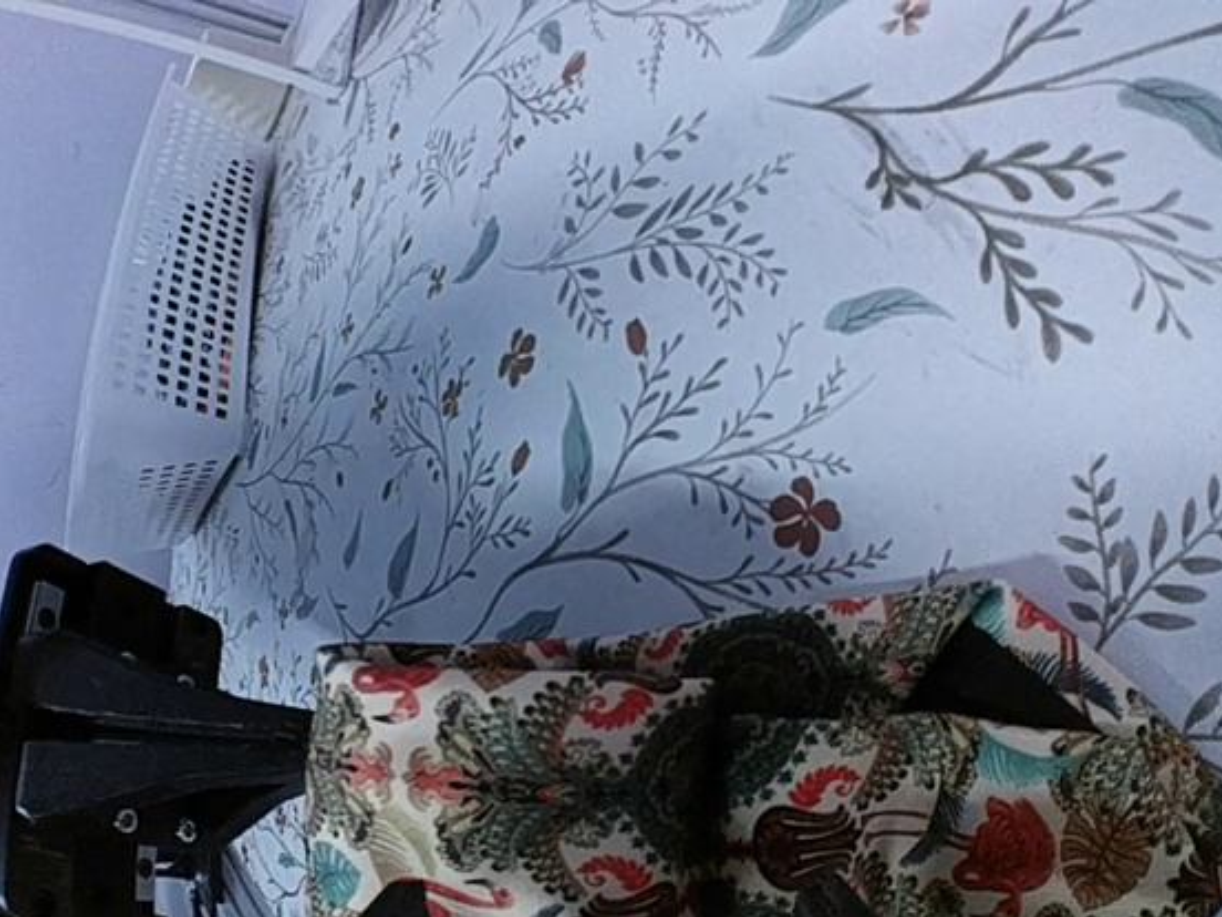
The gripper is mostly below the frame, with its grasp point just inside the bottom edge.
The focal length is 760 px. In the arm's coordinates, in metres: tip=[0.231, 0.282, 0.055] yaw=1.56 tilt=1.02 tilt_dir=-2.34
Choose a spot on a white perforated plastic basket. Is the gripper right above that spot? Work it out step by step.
White perforated plastic basket: at (160, 441)
Spot straight below the gripper: (647, 903)
Error right in the picture ≈ -0.361 m
Error up in the picture ≈ 0.157 m
Picture right, in the arm's axes = (cos(yaw), sin(yaw)) = (cos(1.56), sin(1.56)) = (0.011, 1.000)
Picture up, in the arm's axes = (-sin(yaw), cos(yaw)) = (-1.000, 0.011)
Move = error right · picture right + error up · picture up = -0.361 · (0.011, 1.000) + 0.157 · (-1.000, 0.011) = (-0.161, -0.359) m
Target = tip + move = (0.231, 0.282) + (-0.161, -0.359) = (0.070, -0.077) m
Distance to move = √((-0.161)² + (-0.359)²) = 0.393 m
Lined up (within 0.02 m)? 0.393 ≥ 0.02, so no
